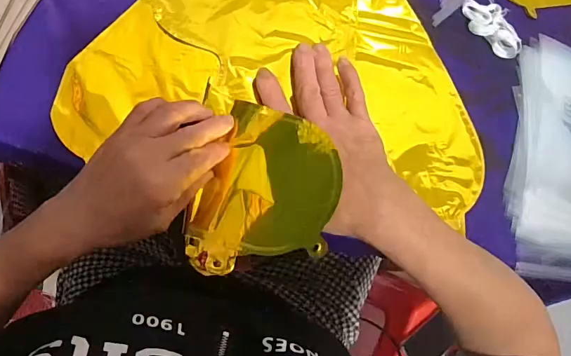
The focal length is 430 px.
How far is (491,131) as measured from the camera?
40.9 cm

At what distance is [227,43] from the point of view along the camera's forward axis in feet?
1.22

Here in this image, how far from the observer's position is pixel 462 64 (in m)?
0.42

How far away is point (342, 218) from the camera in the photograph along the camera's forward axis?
31.7 cm

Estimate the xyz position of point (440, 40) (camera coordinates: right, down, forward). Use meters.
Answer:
(0.168, -0.137, 0.418)

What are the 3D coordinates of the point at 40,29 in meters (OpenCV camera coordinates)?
(-0.228, -0.136, 0.338)

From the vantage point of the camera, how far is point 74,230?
277 mm

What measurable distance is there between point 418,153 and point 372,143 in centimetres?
6.6

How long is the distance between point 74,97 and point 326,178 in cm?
22.3

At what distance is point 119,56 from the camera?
0.35 metres

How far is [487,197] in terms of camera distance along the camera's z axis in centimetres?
39.9

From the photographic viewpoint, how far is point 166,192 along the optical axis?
28.9 cm

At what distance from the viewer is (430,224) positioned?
324mm

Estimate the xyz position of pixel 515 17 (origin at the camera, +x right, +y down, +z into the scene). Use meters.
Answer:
(0.284, -0.176, 0.440)

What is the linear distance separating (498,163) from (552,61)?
0.517 feet
